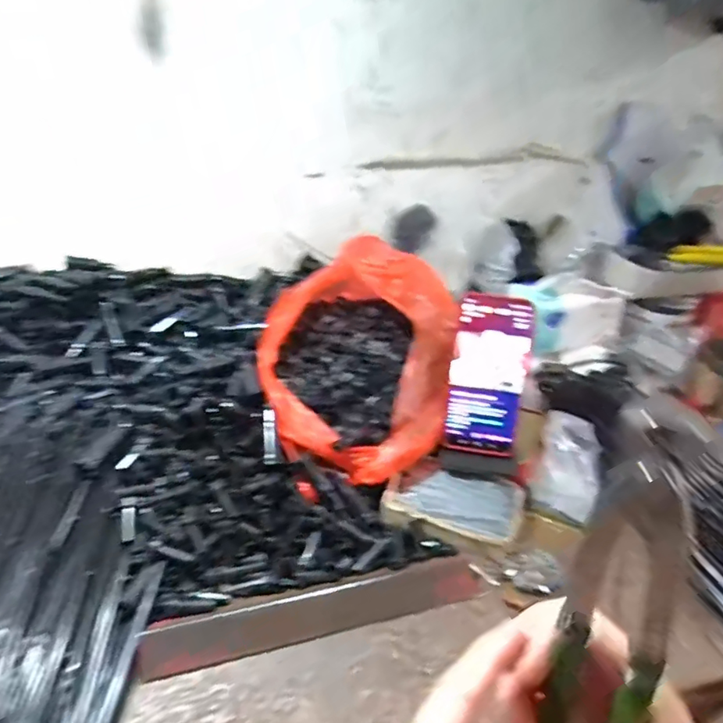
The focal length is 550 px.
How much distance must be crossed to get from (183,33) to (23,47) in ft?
0.653

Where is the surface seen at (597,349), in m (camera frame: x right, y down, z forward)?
(0.357, -0.018, 0.825)

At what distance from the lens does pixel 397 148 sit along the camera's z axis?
790mm

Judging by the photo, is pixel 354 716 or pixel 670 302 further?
pixel 670 302

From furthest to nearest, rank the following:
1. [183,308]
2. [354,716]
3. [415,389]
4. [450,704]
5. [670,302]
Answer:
[670,302] → [183,308] → [415,389] → [354,716] → [450,704]

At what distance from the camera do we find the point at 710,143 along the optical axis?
0.879m

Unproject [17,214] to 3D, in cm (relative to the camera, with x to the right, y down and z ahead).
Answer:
(-46.2, -19.8, 73.3)

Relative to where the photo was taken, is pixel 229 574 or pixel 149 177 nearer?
pixel 229 574

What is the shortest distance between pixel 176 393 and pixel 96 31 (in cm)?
48.4

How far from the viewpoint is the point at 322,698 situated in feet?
1.392

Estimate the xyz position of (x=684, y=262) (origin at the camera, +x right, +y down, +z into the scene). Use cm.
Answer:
(49.3, -15.1, 83.4)

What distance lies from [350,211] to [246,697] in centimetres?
65.2

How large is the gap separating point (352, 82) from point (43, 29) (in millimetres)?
389

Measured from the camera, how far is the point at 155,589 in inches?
18.45

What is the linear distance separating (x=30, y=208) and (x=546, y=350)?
74.7cm

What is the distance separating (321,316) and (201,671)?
40.0cm

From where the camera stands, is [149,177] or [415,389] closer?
[415,389]

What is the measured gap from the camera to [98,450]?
0.536m

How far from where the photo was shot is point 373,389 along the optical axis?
615mm

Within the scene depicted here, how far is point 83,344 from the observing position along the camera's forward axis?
710 millimetres

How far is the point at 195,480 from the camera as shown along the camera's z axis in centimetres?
52.0

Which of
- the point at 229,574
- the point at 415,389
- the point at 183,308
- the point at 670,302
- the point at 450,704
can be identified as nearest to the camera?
the point at 450,704

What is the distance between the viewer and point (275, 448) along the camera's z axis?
554mm
